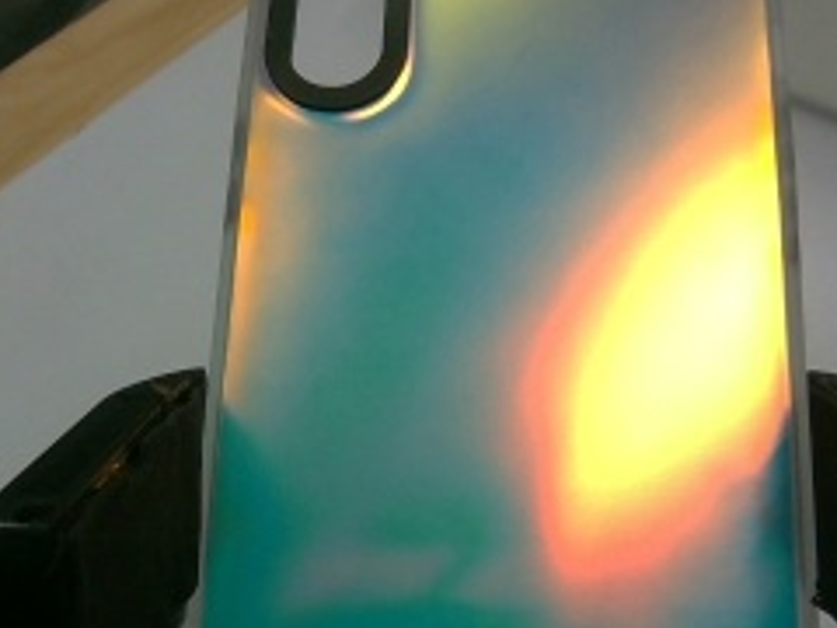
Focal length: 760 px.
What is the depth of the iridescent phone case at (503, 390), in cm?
8.5
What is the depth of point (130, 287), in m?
0.26
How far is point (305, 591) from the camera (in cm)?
8.0
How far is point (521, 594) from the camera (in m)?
0.08
